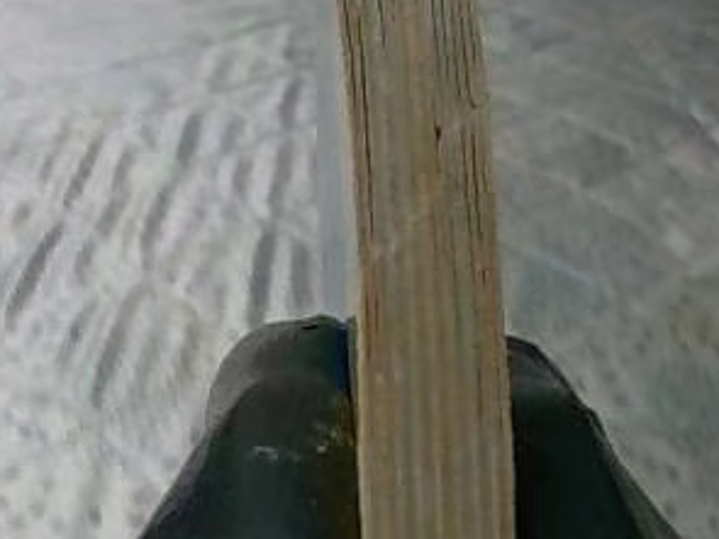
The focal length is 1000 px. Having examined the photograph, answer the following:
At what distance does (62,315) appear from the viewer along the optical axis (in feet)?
1.843

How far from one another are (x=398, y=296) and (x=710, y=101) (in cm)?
85.2

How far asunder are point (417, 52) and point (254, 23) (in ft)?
3.046

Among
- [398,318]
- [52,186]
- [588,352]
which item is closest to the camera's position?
[398,318]

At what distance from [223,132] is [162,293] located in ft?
0.714

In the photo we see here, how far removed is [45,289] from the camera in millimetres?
585

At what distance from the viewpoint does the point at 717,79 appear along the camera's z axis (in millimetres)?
890

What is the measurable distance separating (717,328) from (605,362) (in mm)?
85

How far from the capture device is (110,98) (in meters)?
0.810

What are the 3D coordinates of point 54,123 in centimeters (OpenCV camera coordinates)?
(-23.8, -11.4, 77.3)

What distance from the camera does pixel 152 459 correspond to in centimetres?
46.8

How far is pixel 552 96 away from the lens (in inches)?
33.40

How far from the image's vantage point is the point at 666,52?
941mm

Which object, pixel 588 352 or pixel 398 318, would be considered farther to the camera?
pixel 588 352

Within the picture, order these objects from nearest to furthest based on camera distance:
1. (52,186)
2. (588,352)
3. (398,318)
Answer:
(398,318) < (588,352) < (52,186)

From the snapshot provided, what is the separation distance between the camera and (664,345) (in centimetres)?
56.8

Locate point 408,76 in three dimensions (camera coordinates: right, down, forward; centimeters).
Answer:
(0.3, -1.3, 6.8)

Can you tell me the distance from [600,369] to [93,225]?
33.2 centimetres

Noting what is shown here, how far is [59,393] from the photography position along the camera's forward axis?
1.661ft

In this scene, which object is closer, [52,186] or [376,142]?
[376,142]

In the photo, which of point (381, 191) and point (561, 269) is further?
point (561, 269)

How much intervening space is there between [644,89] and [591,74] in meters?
0.049

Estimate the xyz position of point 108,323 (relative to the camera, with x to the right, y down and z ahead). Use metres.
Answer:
(-0.143, 0.031, 0.559)
